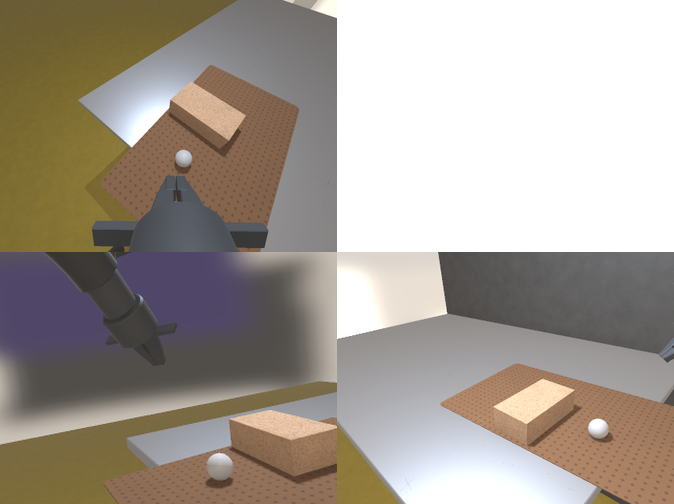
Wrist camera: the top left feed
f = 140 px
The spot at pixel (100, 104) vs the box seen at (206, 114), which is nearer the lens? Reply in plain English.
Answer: When the spot at pixel (100, 104) and the box seen at (206, 114) are compared by distance to the camera, the closer is the box seen at (206, 114).
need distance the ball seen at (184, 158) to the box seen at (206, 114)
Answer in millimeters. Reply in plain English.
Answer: From the ball seen at (184, 158) to the box seen at (206, 114) it is 134 millimeters.
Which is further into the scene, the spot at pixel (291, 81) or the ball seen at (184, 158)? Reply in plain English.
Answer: As for the spot at pixel (291, 81) and the ball seen at (184, 158), the farther away is the spot at pixel (291, 81).
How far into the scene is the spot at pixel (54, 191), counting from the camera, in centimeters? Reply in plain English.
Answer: The spot at pixel (54, 191) sits 105.5 centimeters from the camera.
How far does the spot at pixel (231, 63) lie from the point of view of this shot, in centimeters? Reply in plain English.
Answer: From the viewpoint of this photo, the spot at pixel (231, 63) is 58.3 centimeters away.
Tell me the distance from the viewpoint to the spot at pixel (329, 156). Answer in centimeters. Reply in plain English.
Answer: Looking through the camera, the spot at pixel (329, 156) is about 39.8 centimeters away.
